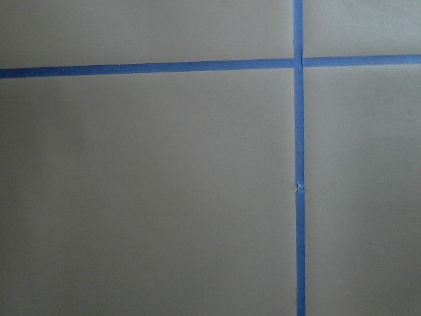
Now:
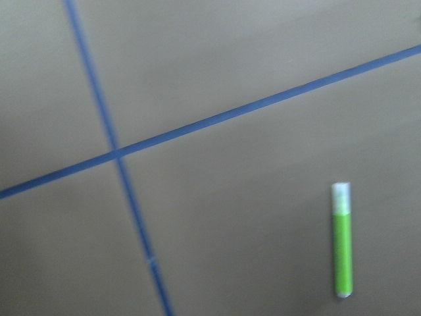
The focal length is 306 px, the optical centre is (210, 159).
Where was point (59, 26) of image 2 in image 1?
out of view
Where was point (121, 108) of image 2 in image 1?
[319, 14]
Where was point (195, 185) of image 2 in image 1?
[368, 124]
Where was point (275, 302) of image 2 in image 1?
[405, 268]
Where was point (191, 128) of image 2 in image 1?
[385, 61]
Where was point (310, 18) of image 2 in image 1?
out of view
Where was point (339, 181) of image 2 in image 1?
out of view
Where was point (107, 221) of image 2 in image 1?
[264, 133]
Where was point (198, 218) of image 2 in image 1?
[359, 159]
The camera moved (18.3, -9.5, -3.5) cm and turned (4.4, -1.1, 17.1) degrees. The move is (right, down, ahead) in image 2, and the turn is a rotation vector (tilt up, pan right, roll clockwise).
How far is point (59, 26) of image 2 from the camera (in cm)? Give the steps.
Same point in image 1: out of view, so can't triangulate
Depth by eye ≈ 36.7 cm
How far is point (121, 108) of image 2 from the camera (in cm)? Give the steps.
Same point in image 1: (319, 14)
Lens distortion: small
Corrected for the turn = (319, 14) rotated by (-4.4, 1.1, -17.1) degrees = (279, 15)
Shift in x = 279 - 121 = 158 px
Pixels from centre = 279 - 210 = 69 px
Depth = (focal length · move right - pixels from centre · move ahead) / shift = (306 · 18.3 - 69 · (-3.5)) / 158 = (5599.8 - (-241.5)) / 158 = 5841.3 / 158 = 37.0 cm
